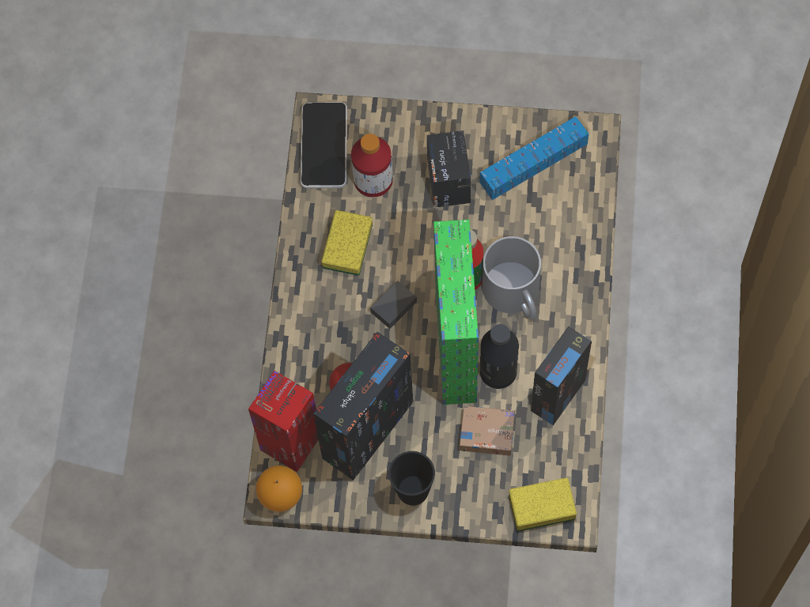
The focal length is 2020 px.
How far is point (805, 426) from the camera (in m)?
2.921
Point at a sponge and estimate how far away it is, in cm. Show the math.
Position in the image: (542, 504)
Edge pixels: (512, 510), (572, 498)
Size in the image = sqrt((572 - 512)**2 + (510 - 498)**2) = 61 px
Actual size ~ 9.5 cm
Depth = focal length * actual size / size in the image = 2020 * 9.5 / 61 = 314.6 cm
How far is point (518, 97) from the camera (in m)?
4.091
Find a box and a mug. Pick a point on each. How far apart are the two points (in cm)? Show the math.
Box: pixel (448, 168), depth ~ 323.9 cm
Mug: pixel (512, 276), depth ~ 326.7 cm
Gap across the image ~ 20.1 cm
Depth gap = 326.7 - 323.9 = 2.8 cm
Total distance = sqrt(gap across the image**2 + depth gap**2) = sqrt(20.1**2 + 2.8**2) = 20.3 cm
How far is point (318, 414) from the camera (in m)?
2.958
